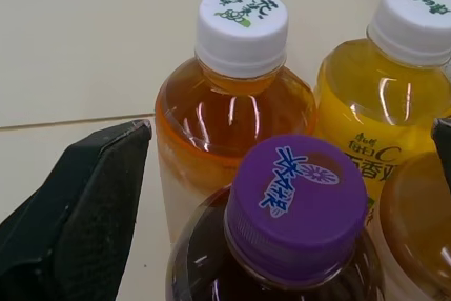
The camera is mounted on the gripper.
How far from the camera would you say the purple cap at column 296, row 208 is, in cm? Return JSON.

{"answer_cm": 8.1}

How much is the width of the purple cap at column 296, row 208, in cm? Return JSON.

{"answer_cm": 2.7}

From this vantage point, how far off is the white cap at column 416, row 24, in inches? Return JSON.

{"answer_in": 5.3}

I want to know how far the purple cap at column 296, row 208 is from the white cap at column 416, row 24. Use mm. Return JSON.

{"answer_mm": 83}

